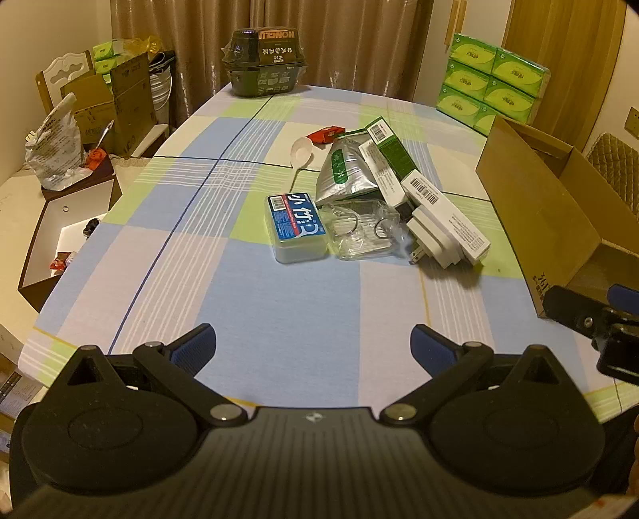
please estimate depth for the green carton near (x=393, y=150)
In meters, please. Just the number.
0.35
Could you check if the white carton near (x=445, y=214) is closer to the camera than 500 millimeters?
Yes.
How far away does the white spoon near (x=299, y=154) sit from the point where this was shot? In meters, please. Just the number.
0.46
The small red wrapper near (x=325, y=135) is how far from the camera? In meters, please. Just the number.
0.49
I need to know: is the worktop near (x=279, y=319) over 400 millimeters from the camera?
No.
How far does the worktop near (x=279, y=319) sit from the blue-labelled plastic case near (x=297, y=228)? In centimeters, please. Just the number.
10
